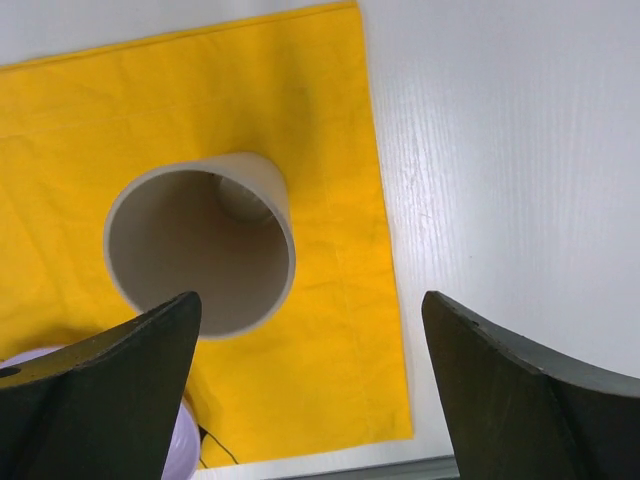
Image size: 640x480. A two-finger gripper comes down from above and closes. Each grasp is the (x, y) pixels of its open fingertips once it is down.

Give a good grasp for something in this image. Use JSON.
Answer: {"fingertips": [[177, 296], [239, 150]]}

